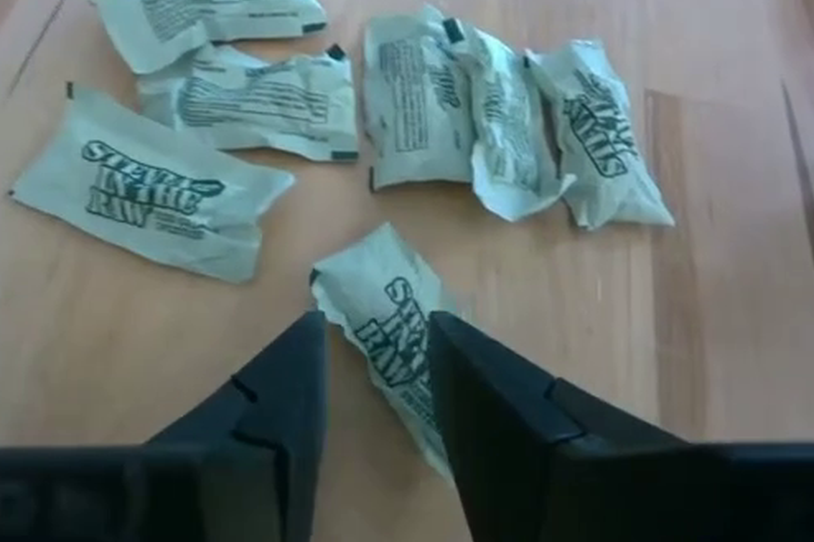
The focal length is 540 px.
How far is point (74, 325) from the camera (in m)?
0.111
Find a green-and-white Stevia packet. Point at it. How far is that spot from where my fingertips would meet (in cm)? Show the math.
Where the fingertips would meet: at (391, 342), depth ≈ 10.9 cm
Green-and-white Stevia packet: at (167, 196), depth ≈ 11.5 cm
Forward = object depth - fingertip depth = 11.5 - 10.9 = 0.6 cm
Right of the fingertips ≈ -4.7 cm
Down from the fingertips ≈ -3.0 cm
Straight-line distance = √(forward² + right² + down²) = √(0.6² + (-4.7)² + (-3.0)²) = 5.6 cm
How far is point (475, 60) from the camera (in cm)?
13.3
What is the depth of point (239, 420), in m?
0.063
